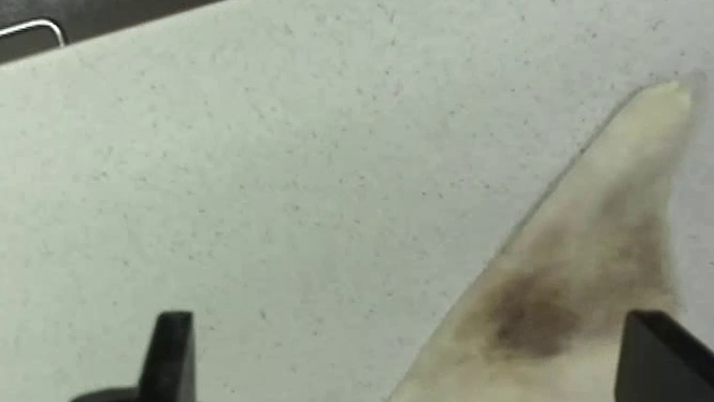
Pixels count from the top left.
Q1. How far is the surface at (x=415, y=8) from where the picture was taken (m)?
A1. about 0.428 m

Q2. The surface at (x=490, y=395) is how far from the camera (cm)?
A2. about 50.2 cm

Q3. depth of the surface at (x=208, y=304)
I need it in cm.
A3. about 46.3 cm

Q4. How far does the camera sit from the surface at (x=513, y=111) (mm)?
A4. about 453 mm

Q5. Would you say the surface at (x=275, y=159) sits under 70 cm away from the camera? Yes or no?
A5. yes

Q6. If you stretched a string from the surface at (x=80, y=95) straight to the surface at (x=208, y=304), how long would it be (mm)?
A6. about 143 mm

